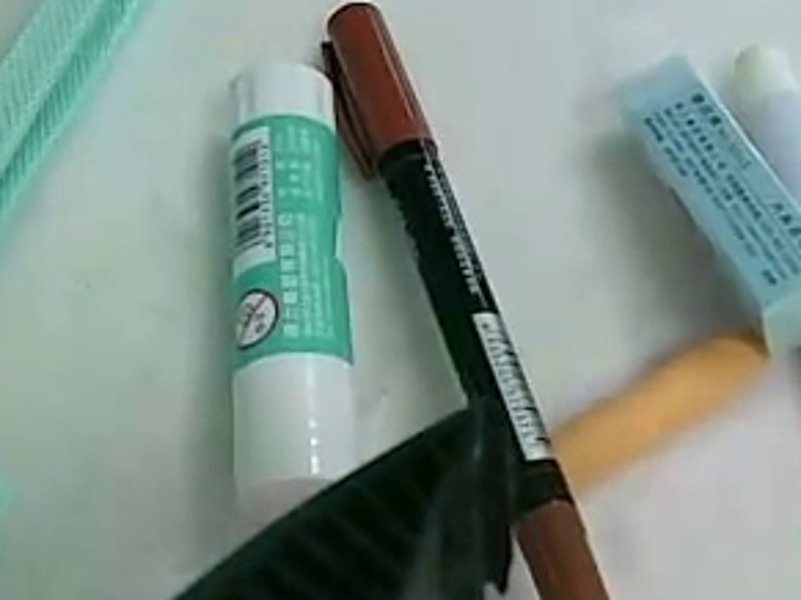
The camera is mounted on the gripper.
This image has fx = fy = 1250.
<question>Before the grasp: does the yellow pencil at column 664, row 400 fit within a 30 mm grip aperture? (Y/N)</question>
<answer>Y.</answer>
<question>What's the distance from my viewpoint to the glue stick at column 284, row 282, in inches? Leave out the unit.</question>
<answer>7.7</answer>
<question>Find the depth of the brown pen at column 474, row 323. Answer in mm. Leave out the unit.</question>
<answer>194</answer>
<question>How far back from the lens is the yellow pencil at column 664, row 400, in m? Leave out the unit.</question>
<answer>0.195</answer>
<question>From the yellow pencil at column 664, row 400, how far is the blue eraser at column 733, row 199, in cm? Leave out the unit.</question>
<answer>3.4</answer>
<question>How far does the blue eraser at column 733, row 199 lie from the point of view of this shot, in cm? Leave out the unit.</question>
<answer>19.9</answer>
